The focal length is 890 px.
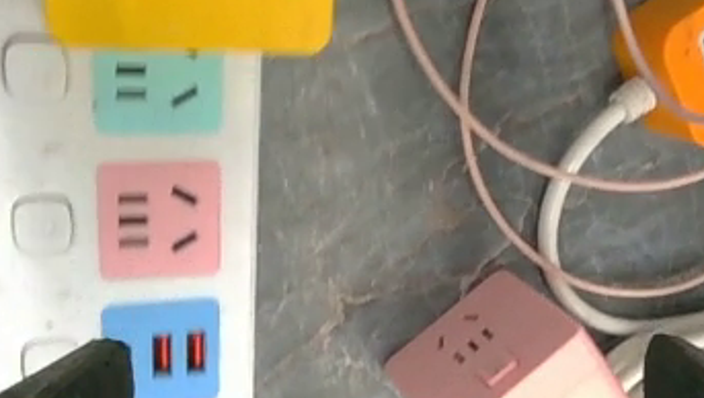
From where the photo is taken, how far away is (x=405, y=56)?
29.7cm

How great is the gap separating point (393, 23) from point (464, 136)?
0.151 ft

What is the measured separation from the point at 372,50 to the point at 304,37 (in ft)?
0.332

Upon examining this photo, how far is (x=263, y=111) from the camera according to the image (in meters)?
0.287

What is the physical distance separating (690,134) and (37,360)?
0.225 metres

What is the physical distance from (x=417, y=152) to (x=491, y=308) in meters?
0.061

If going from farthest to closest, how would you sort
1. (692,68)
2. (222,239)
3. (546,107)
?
(546,107) > (692,68) > (222,239)

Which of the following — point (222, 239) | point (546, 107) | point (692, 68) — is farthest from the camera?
point (546, 107)

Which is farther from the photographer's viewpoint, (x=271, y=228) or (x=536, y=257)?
(x=536, y=257)

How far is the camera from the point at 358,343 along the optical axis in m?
0.320

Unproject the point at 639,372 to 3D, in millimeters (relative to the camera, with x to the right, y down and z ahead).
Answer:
(111, 67, 334)

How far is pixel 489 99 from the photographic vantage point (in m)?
0.311

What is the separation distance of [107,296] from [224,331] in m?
0.037

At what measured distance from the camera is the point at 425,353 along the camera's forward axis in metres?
0.313

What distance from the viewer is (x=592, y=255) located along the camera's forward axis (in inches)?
13.49

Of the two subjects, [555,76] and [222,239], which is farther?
[555,76]

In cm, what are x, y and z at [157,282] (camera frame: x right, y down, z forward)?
(-5.6, 2.4, 25.9)

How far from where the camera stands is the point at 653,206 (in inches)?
13.62

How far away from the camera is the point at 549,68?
1.033 feet

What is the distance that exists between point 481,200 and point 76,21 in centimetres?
17.8

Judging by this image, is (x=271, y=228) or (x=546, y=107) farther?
(x=546, y=107)

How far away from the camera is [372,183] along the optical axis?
12.01 inches

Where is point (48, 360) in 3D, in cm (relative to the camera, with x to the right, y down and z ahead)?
(-8.6, 4.6, 25.4)
